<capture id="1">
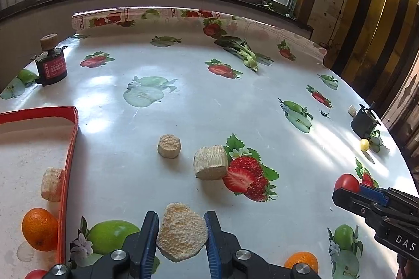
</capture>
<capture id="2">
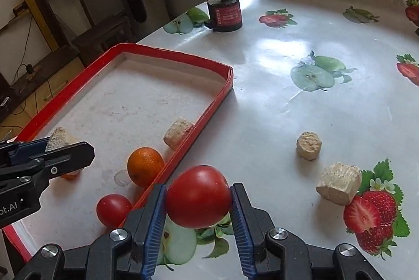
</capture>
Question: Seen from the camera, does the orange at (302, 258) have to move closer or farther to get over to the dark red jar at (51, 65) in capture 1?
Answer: farther

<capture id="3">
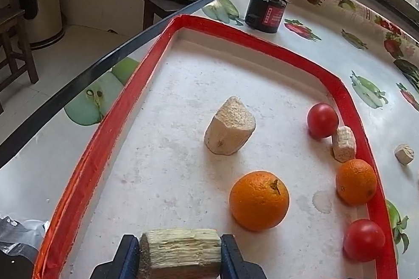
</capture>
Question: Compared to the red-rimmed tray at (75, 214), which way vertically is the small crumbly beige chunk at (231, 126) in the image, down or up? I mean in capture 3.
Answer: up

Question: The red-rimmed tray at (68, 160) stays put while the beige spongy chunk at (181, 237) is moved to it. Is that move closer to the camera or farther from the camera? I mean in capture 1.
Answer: farther

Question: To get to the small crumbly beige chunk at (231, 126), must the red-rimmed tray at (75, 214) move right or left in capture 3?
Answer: right

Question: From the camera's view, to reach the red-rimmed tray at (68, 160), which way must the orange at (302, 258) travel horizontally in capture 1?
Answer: left

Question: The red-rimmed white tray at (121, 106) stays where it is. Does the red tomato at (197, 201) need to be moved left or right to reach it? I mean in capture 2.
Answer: left

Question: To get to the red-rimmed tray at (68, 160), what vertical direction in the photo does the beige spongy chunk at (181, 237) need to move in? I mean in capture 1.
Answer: up

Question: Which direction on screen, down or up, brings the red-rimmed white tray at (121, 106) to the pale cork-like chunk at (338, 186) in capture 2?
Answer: down

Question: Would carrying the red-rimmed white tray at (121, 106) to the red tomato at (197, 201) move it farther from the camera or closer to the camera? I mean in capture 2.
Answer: closer

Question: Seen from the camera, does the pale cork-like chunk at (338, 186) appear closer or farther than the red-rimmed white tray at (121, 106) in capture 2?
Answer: closer

